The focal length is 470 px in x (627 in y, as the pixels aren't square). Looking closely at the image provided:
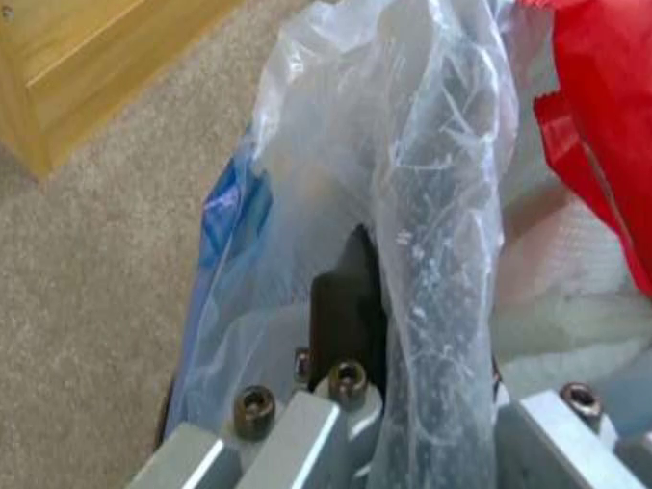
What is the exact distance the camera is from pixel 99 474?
1.312 feet

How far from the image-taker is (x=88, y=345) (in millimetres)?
444

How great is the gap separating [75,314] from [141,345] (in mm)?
67

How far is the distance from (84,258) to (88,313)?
1.87 inches

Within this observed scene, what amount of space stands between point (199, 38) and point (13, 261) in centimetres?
30.6

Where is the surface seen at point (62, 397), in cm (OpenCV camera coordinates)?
(-23.8, 10.3, 42.0)

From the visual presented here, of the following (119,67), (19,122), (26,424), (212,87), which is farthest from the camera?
(212,87)

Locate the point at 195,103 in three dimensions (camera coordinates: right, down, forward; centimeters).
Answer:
(-16.3, -13.1, 59.1)

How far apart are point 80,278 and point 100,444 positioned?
0.427 feet

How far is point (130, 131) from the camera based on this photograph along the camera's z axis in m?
0.552

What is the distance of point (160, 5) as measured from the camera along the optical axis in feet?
1.774

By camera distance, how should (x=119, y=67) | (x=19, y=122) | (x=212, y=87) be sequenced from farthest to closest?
(x=212, y=87) → (x=119, y=67) → (x=19, y=122)

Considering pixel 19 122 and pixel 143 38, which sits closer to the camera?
pixel 19 122

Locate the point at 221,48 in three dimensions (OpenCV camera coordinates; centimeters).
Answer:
(-14.0, -19.6, 63.4)

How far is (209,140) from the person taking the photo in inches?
22.64

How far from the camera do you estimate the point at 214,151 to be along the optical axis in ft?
1.871

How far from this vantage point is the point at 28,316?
444mm

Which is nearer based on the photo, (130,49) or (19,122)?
(19,122)

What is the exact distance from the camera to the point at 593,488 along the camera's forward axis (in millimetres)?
70

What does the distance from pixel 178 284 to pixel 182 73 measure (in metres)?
0.226

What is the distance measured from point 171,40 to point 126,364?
12.09 inches

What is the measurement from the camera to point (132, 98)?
56.7 cm
